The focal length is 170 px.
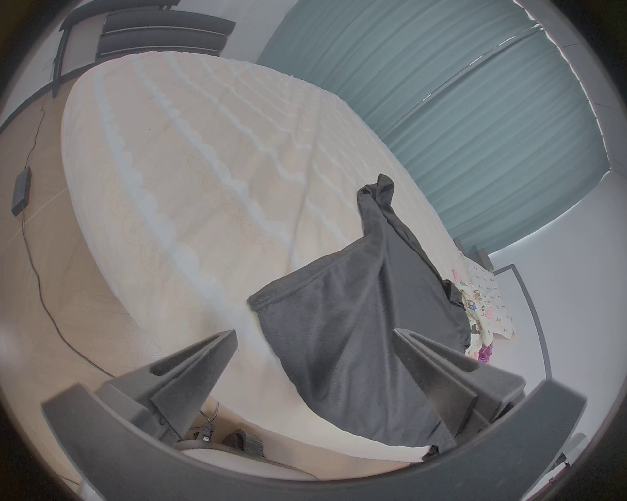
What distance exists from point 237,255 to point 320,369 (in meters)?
0.113

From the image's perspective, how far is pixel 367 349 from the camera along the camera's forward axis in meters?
0.156

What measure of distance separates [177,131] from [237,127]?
0.263 feet

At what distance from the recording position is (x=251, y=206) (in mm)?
152

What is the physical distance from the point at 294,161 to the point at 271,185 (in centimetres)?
7.2

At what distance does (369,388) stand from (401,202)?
0.527m

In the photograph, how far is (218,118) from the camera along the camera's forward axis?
17.0 cm

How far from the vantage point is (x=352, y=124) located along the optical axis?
26.06 inches

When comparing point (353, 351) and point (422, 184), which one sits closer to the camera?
point (353, 351)

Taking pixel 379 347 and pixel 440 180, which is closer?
pixel 379 347

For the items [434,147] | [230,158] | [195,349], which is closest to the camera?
[195,349]

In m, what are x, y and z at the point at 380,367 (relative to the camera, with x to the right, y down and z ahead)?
(0.071, 0.122, 0.149)

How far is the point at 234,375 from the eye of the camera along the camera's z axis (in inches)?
3.71

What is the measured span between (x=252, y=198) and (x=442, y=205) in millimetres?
1843

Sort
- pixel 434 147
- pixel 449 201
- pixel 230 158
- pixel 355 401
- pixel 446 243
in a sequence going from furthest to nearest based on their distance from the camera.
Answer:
pixel 449 201 > pixel 434 147 > pixel 446 243 > pixel 230 158 > pixel 355 401

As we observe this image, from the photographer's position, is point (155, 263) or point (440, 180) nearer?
point (155, 263)

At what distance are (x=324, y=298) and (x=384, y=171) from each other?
0.576 metres

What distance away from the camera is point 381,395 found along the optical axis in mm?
138

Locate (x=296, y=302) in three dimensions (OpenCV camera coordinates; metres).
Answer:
(-0.013, 0.042, 0.134)

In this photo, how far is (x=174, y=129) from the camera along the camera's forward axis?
4.97 inches

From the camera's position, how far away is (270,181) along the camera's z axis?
18.0cm

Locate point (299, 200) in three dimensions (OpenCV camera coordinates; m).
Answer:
(-0.015, -0.059, 0.194)

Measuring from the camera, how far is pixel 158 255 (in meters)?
0.092
